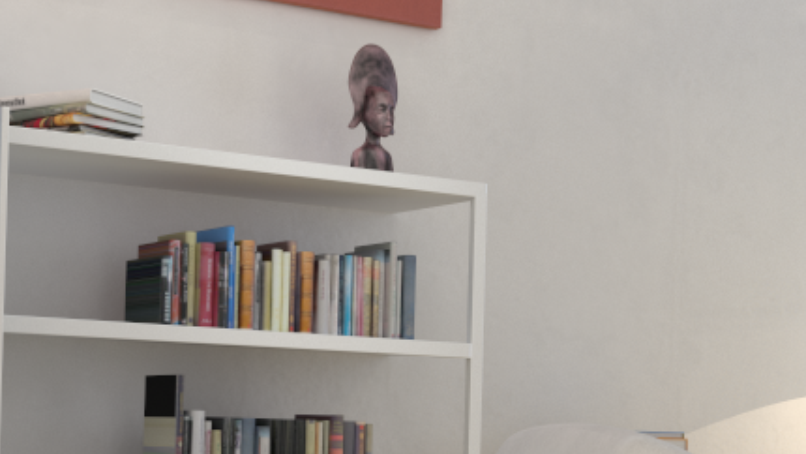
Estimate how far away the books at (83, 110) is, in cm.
441.0
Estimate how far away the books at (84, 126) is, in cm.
439.6
